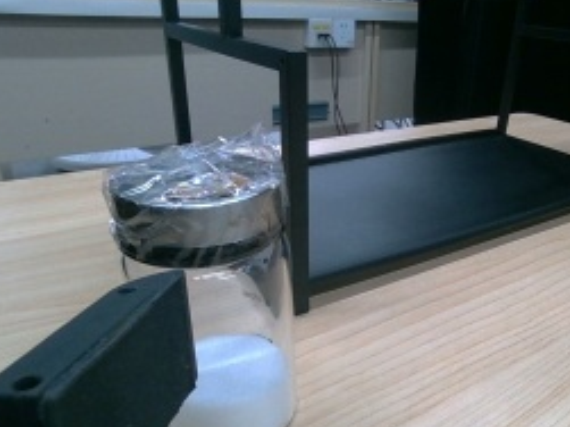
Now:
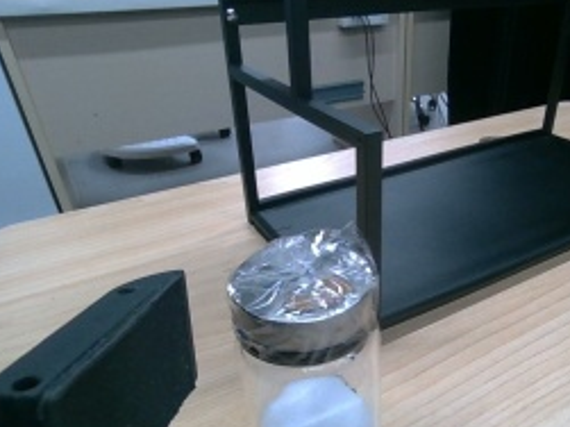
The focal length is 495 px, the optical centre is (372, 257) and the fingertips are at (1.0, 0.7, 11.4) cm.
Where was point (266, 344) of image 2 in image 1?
[143, 237]
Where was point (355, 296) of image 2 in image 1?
[253, 189]
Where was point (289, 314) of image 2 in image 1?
[170, 201]
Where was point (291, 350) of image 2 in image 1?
[173, 246]
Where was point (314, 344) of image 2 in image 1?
[200, 238]
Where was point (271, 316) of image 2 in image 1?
[146, 201]
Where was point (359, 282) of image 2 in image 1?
[259, 177]
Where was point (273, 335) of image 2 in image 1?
[150, 224]
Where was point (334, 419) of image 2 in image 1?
[243, 364]
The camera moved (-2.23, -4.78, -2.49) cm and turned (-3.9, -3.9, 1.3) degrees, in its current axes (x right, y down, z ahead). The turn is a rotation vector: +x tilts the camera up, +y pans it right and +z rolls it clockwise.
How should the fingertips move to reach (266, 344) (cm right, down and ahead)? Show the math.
Same point in image 1: (143, 237)
Lens distortion: small
With the camera's turn undone = (143, 237) rotated by (3.9, 3.9, -1.3) degrees = (181, 209)
Parallax in y = 209 - 344 = -135 px
Pixels from centre = 209 - 257 = -48 px
Depth = (focal length * move down - pixels from centre * move ahead) / parallax = (495 * (-4.78) - (-48) * (-2.49)) / (-135) = (-2366.1 - 119.52) / (-135) = -2485.62 / (-135) = 18.4 cm
Right of the camera = (x - centre x) * depth / focal length = (266 - 372) * 18.4 / 495 = -3.9 cm
Down from the camera = (y - centre y) * depth / focal length = (344 - 257) * 18.4 / 495 = 3.2 cm
From the fingertips = (right, down, depth) - fingertips = (-3.9, 3.2, 18.4) - (1.0, 0.7, 11.4) = (-4.9, 2.5, 7.0) cm
Would closing now pinch that exact spot? no
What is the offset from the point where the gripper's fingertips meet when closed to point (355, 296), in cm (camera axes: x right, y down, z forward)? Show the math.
Same point in image 1: (253, 189)
Lens distortion: small
With the camera's turn undone = (253, 189) rotated by (3.9, 3.9, -1.3) degrees = (285, 158)
Parallax in y = 158 - 296 = -138 px
Pixels from centre = 158 - 257 = -99 px
Depth = (focal length * move down - pixels from centre * move ahead) / parallax = (495 * (-4.78) - (-99) * (-2.49)) / (-138) = (-2366.1 - 246.51) / (-138) = -2612.61 / (-138) = 18.9 cm
Right of the camera = (x - centre x) * depth / focal length = (355 - 372) * 18.9 / 495 = -0.6 cm
Down from the camera = (y - centre y) * depth / focal length = (296 - 257) * 18.9 / 495 = 1.5 cm
From the fingertips = (right, down, depth) - fingertips = (-0.6, 1.5, 18.9) - (1.0, 0.7, 11.4) = (-1.6, 0.8, 7.5) cm
Would closing now pinch that exact spot? no
